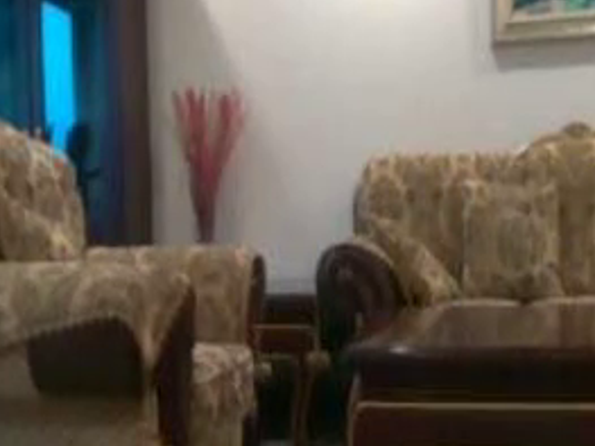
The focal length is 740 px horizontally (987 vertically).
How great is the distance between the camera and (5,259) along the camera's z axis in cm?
202.9

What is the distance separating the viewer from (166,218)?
394.5 centimetres

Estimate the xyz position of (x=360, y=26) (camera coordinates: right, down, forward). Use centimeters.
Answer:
(31.8, -74.9, 377.6)

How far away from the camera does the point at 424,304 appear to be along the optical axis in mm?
2876

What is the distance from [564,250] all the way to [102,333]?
2.39 metres

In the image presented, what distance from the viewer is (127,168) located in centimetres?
368.0

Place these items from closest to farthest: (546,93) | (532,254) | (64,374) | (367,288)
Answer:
(64,374) → (367,288) → (532,254) → (546,93)

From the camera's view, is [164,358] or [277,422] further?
[277,422]

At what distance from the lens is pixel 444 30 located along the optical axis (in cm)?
370.8

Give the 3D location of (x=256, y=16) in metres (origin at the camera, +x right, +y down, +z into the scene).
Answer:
(-0.216, -0.807, 3.864)

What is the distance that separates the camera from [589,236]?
3.28 m

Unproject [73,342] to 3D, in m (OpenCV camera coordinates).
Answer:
(-0.474, 0.189, 1.515)

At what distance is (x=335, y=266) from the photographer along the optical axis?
2856 millimetres

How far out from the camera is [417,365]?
1.71 m

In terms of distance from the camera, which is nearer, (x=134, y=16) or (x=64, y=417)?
(x=64, y=417)

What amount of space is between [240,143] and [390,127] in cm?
77.8

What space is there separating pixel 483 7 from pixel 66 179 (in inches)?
85.72

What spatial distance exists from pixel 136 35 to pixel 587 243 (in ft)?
7.66

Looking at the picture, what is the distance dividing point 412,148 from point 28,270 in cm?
244.7

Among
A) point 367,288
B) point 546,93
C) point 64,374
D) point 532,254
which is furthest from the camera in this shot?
point 546,93

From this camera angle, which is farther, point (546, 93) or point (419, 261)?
point (546, 93)

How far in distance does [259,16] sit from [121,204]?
102.8 centimetres

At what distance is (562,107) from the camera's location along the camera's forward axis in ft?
11.86
